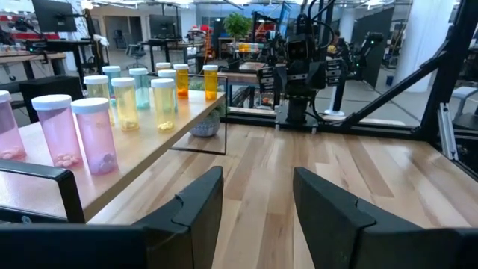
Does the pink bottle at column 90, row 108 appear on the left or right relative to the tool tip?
Left.
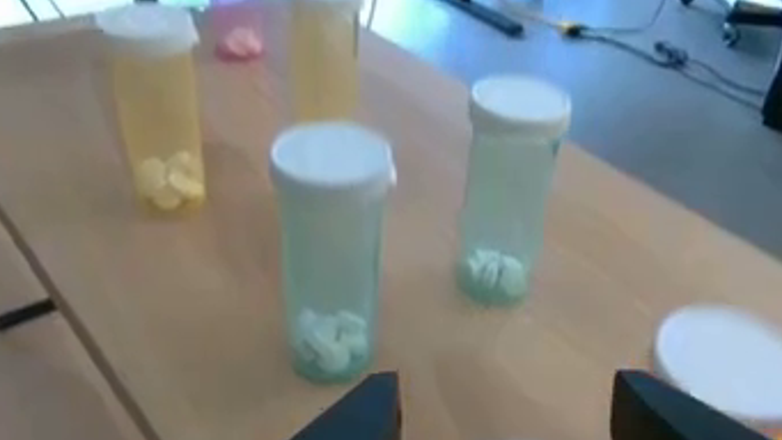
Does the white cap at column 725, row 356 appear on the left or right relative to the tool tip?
Right.
